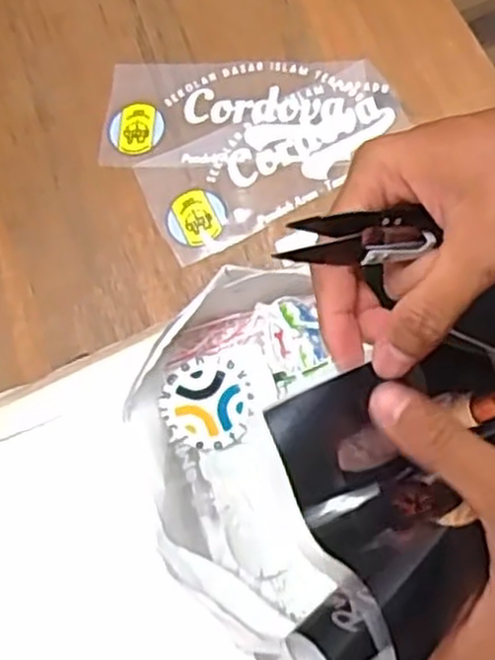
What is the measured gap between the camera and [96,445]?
20.35 inches

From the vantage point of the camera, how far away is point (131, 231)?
2.387ft

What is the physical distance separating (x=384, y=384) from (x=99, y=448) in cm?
26.3

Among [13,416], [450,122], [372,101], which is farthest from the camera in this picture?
[372,101]

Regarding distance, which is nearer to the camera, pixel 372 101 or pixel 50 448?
pixel 50 448

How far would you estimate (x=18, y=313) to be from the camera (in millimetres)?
711

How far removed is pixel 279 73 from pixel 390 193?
1.547ft

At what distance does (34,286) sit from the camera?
71.7cm

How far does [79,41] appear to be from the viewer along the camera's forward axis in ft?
2.519

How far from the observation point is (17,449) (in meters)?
0.514

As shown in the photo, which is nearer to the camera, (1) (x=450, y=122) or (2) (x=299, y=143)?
(1) (x=450, y=122)

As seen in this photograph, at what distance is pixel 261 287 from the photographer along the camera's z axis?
1.569 ft

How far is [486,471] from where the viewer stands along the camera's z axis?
0.275 metres

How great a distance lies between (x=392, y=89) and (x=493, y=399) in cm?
45.6

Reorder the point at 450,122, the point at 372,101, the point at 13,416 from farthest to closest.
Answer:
the point at 372,101 → the point at 13,416 → the point at 450,122

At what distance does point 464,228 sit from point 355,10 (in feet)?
1.721

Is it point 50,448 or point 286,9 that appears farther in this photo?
point 286,9

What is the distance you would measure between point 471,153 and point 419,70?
1.535ft

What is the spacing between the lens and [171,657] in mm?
511

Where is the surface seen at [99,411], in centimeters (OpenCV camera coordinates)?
(-9.0, 4.7, 51.6)

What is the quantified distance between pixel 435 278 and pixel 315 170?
43.3cm

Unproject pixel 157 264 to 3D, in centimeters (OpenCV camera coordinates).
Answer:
(-7.8, -6.0, 70.1)

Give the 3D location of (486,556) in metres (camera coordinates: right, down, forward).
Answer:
(0.084, 0.077, 0.281)
